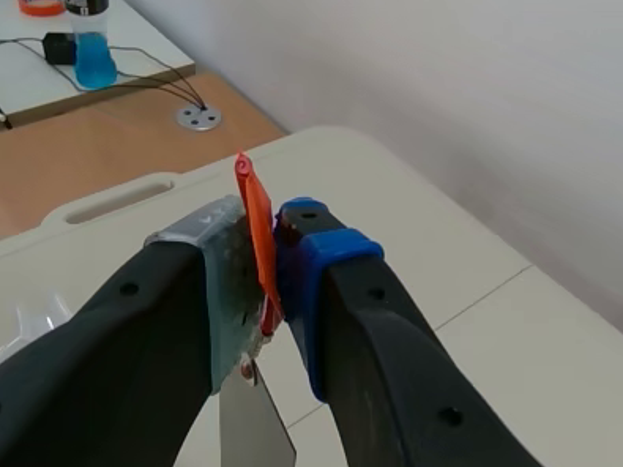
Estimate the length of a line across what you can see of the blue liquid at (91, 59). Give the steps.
Actual size ≈ 9.0 cm
Endpoints: (83, 35), (101, 87)
Size in pixels = sqrt((101 - 83)^2 + (87 - 35)^2) = 55 px
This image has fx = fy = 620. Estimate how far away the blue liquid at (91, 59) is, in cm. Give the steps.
Depth = focal length * actual size / size in pixels = 620 * 9.0 / 55 = 101.5 cm
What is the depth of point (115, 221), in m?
0.542
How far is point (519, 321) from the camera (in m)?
0.514
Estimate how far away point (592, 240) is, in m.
0.667
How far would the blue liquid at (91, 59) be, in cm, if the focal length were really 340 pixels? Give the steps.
Depth = focal length * actual size / size in pixels = 340 * 9.0 / 55 = 55.6 cm
